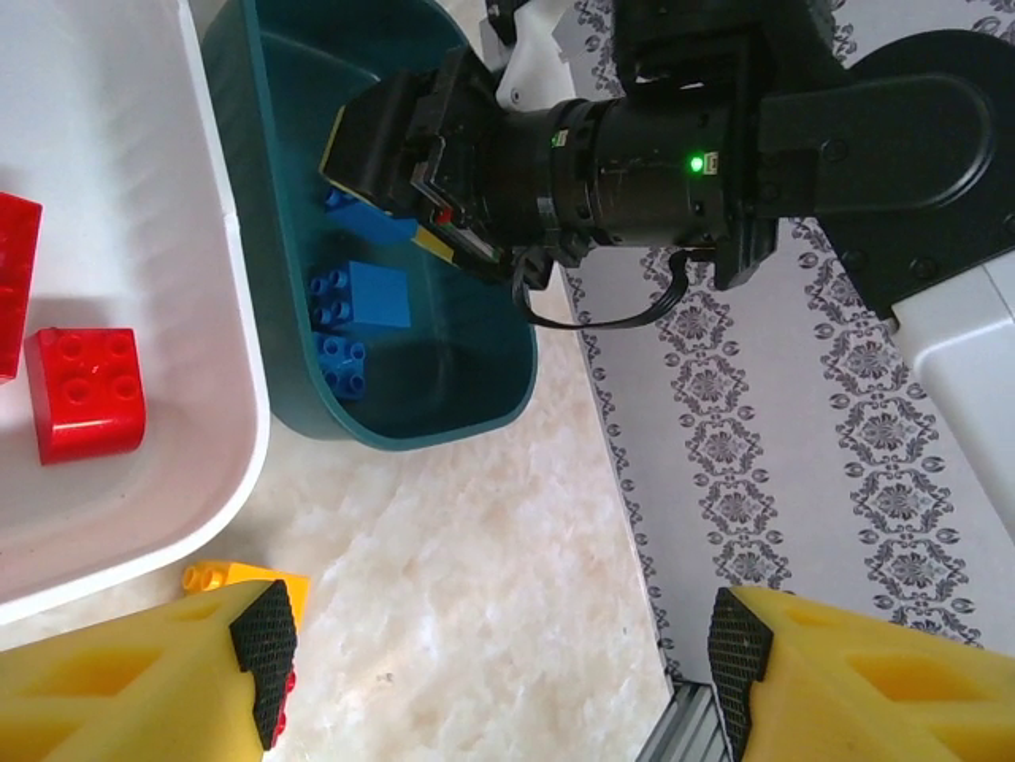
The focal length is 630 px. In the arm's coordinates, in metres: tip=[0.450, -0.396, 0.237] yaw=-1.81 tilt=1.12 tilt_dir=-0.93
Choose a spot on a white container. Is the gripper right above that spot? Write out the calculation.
White container: at (222, 397)
Where the gripper would land: (97, 597)
Gap right in the image ≈ 0.037 m
Gap up in the image ≈ 0.073 m
Image right, in the arm's axes = (cos(yaw), sin(yaw)) = (cos(-1.81), sin(-1.81)) = (-0.237, -0.972)
Image up, in the arm's axes = (-sin(yaw), cos(yaw)) = (0.972, -0.237)
Move = gap right * image right + gap up * image up = 0.037 * (-0.237, -0.972) + 0.073 * (0.972, -0.237) = (0.062, -0.053) m
New position = tip + move = (0.450, -0.396) + (0.062, -0.053) = (0.512, -0.449) m
Distance to move = sqrt(0.062^2 + (-0.053)^2) = 0.082 m
Lined up (within 0.02 m)? 0.082 >= 0.02, so no
